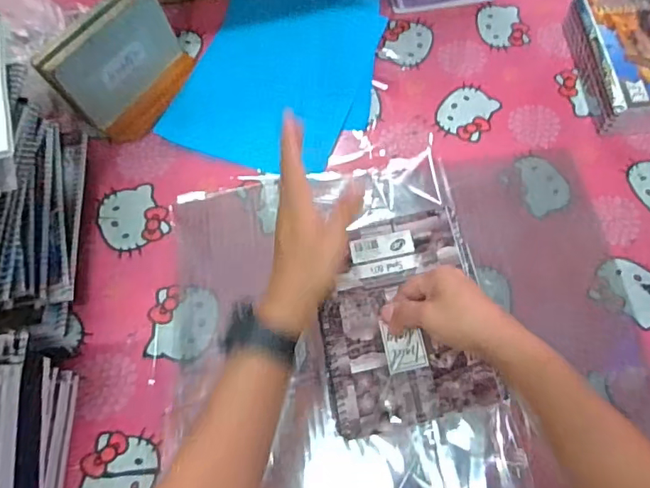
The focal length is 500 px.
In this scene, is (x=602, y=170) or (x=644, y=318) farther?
(x=602, y=170)

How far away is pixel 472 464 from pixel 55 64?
23.45 inches

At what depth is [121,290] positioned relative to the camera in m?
0.591

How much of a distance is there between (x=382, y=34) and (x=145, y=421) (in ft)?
1.792

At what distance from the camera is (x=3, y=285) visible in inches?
18.36

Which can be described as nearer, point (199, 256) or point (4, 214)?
point (4, 214)

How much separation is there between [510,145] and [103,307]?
507mm

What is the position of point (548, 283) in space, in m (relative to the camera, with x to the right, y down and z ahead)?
(0.254, 0.043, 0.537)

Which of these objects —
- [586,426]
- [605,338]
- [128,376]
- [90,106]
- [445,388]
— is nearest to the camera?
[586,426]

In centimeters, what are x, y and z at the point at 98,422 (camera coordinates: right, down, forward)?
(-21.5, 17.1, 54.7)

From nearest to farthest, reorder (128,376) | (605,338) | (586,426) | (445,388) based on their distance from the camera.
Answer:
(586,426) < (445,388) < (605,338) < (128,376)

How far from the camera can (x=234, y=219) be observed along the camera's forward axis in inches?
23.65

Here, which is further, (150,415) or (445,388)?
(150,415)

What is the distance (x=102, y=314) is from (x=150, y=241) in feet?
0.297

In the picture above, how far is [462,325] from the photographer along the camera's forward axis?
1.250ft

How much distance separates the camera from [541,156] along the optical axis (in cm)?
59.4

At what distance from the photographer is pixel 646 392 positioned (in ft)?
1.548

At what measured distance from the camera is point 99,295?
1.944 feet

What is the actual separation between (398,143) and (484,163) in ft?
0.364

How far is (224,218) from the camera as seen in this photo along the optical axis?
1.976 ft

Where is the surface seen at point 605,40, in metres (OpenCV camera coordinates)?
(0.355, -0.258, 0.566)

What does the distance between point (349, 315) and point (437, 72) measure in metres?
0.363

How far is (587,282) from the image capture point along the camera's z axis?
53.1 centimetres
